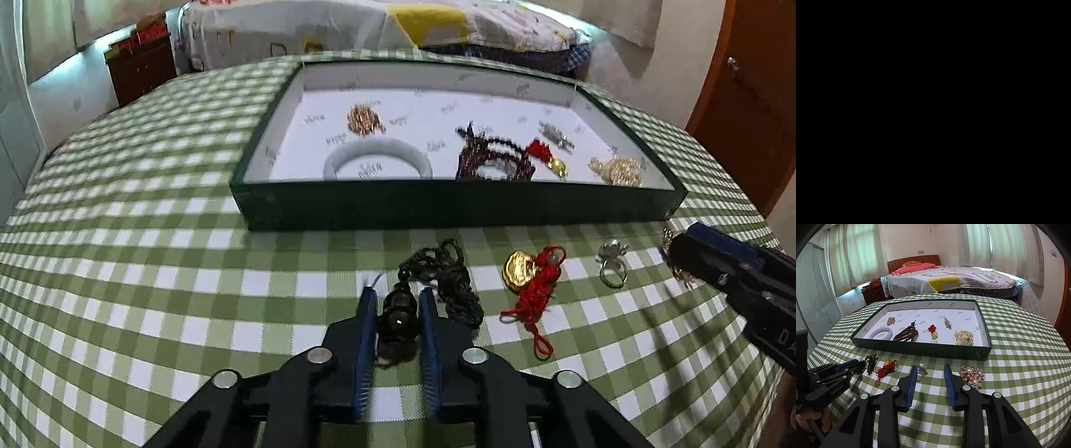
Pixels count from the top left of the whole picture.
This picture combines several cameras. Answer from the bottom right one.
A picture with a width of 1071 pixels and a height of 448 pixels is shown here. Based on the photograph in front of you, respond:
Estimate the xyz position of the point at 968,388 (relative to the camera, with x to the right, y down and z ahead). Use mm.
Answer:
(30, 36, 74)

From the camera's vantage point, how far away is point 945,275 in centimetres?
57.5

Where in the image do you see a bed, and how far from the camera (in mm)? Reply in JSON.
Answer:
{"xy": [950, 279], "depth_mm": 543}

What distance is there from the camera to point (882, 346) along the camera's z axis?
0.208 meters

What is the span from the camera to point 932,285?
1.710 ft

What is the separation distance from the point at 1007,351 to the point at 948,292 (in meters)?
0.518

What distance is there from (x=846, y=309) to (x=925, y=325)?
2.687 meters

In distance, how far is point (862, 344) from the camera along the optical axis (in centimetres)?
22.7

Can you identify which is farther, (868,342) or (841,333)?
(841,333)

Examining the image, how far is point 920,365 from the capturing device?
168mm

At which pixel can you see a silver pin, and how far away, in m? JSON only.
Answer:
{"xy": [947, 322], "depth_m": 0.259}

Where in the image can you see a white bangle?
(881, 334)

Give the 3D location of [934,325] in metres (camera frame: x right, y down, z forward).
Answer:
(0.012, -0.045, 0.271)

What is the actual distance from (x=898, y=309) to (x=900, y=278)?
31.75 inches

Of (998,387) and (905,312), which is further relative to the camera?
(905,312)

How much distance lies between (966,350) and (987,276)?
3.397 ft

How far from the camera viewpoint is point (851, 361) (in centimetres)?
17.5

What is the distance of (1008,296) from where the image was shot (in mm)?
893

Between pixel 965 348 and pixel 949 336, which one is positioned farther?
pixel 949 336

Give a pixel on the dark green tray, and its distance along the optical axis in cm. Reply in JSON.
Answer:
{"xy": [916, 349], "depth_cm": 18.7}

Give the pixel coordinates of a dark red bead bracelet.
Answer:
(906, 335)

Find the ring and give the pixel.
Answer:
(920, 368)

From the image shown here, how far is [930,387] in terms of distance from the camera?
0.493ft
